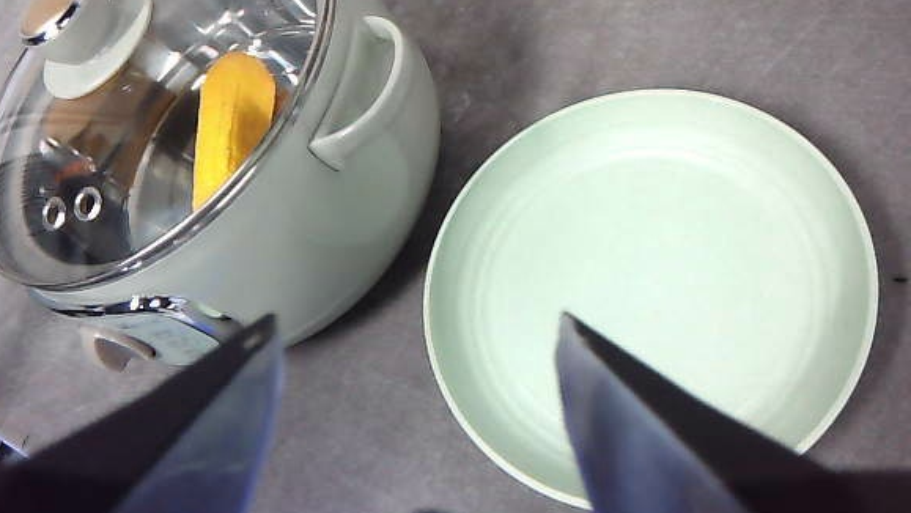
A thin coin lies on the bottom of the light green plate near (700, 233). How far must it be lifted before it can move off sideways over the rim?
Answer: about 2.1 centimeters
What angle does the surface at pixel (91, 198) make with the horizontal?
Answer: about 86 degrees
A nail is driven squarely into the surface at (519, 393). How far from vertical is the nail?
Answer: about 8 degrees
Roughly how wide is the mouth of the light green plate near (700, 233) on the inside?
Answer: about 18.8 centimeters
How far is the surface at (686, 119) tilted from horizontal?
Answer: about 44 degrees
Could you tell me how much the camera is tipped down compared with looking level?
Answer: about 56 degrees
